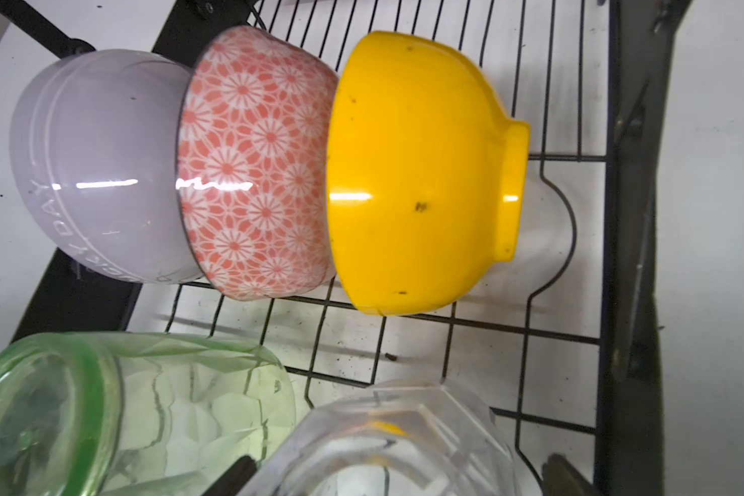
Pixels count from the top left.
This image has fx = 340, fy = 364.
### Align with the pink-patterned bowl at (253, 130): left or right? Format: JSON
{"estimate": "left"}

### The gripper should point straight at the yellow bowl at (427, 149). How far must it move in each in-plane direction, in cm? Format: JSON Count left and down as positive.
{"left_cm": -1.0, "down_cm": -7.3}

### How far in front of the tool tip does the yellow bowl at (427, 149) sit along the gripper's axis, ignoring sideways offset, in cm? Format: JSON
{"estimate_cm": 4.8}

